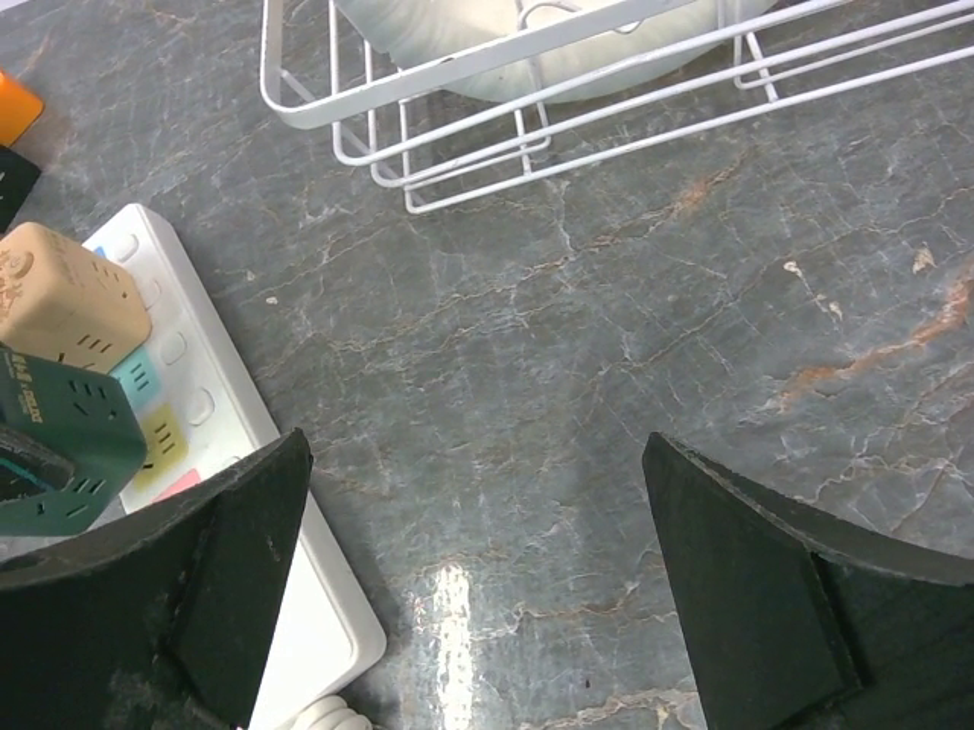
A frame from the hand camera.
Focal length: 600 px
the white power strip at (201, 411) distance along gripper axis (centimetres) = 9.2
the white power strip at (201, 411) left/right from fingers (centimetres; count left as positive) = 13.6
